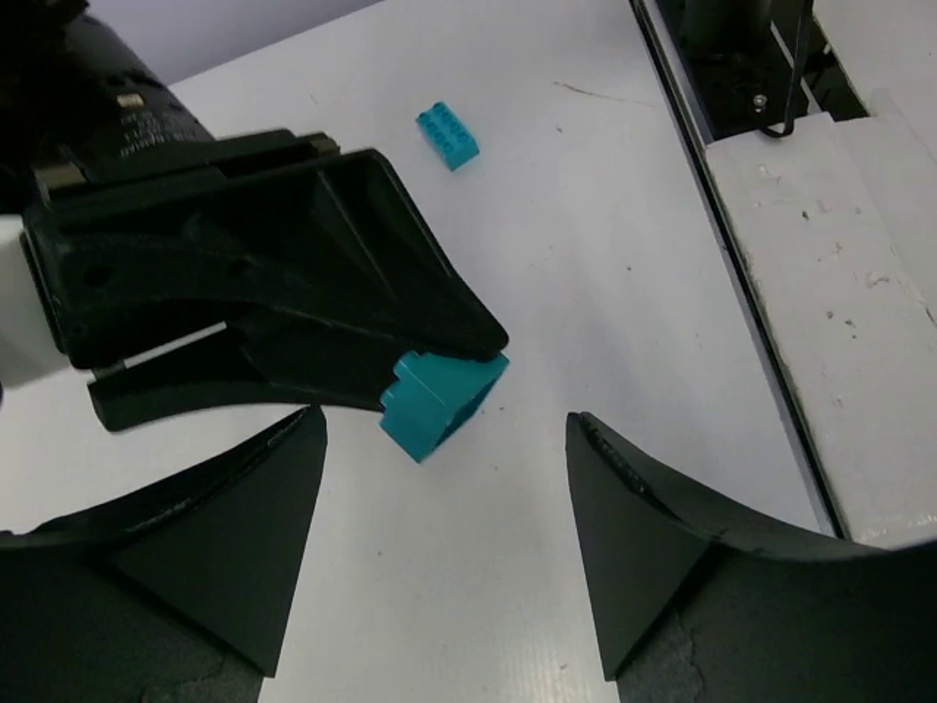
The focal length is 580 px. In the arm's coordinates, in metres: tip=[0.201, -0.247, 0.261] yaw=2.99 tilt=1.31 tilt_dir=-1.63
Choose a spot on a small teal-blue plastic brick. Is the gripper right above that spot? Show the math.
Small teal-blue plastic brick: pixel (454, 142)
Going straight down, the gripper lands at: (580, 533)
Error right in the picture ≈ -0.087 m
Error up in the picture ≈ 0.332 m
Picture right, in the arm's axes = (cos(yaw), sin(yaw)) = (cos(2.99), sin(2.99)) = (-0.989, 0.151)
Picture up, in the arm's axes = (-sin(yaw), cos(yaw)) = (-0.151, -0.989)
Move = error right * picture right + error up * picture up = -0.087 * (-0.989, 0.151) + 0.332 * (-0.151, -0.989) = (0.036, -0.341) m
New position = tip + move = (0.201, -0.247) + (0.036, -0.341) = (0.237, -0.588) m
Length of the move = sqrt(0.036^2 + (-0.341)^2) = 0.343 m
Lined up (within 0.02 m)? 0.343 >= 0.02, so no
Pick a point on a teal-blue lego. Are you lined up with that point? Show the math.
Teal-blue lego: pixel (437, 391)
Going straight down, the gripper lands at: (580, 533)
Error right in the picture ≈ -0.007 m
Error up in the picture ≈ 0.013 m
Picture right, in the arm's axes = (cos(yaw), sin(yaw)) = (cos(2.99), sin(2.99)) = (-0.989, 0.151)
Picture up, in the arm's axes = (-sin(yaw), cos(yaw)) = (-0.151, -0.989)
Move = error right * picture right + error up * picture up = -0.007 * (-0.989, 0.151) + 0.013 * (-0.151, -0.989) = (0.005, -0.014) m
New position = tip + move = (0.201, -0.247) + (0.005, -0.014) = (0.206, -0.261) m
Length of the move = sqrt(0.005^2 + (-0.014)^2) = 0.015 m
Lined up (within 0.02 m)? 0.015 < 0.02, so yes
